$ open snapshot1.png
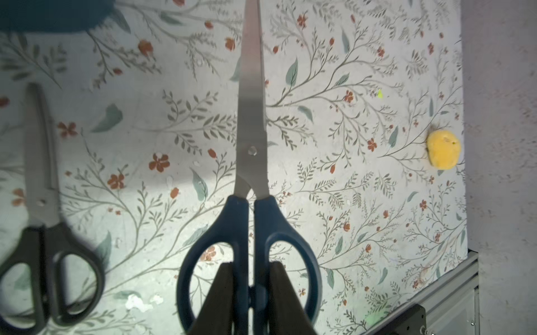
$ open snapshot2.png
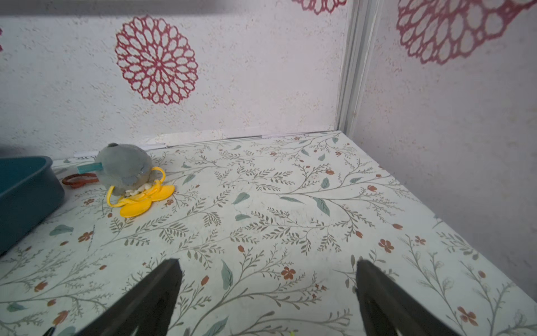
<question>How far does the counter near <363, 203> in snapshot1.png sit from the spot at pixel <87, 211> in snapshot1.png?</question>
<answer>305 mm</answer>
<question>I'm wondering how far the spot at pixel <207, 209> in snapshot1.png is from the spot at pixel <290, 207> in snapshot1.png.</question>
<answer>93 mm</answer>
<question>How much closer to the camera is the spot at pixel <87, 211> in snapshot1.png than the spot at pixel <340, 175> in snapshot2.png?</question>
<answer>201 mm</answer>
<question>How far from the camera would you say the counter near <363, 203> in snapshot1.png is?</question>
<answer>263 mm</answer>
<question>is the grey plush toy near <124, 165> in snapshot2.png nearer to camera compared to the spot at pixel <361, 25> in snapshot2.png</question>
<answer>yes</answer>
